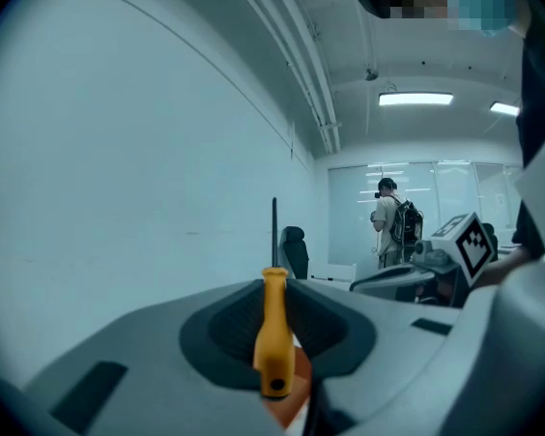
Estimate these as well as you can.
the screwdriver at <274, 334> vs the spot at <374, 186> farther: The spot at <374, 186>.
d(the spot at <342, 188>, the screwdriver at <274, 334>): 2.98 m.
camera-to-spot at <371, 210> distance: 2.40 m.
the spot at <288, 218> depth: 1.64 m.
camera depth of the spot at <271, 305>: 0.10 m.
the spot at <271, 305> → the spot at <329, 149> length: 3.09 m.
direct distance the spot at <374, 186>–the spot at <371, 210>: 0.47 m.
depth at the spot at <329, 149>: 2.60 m.
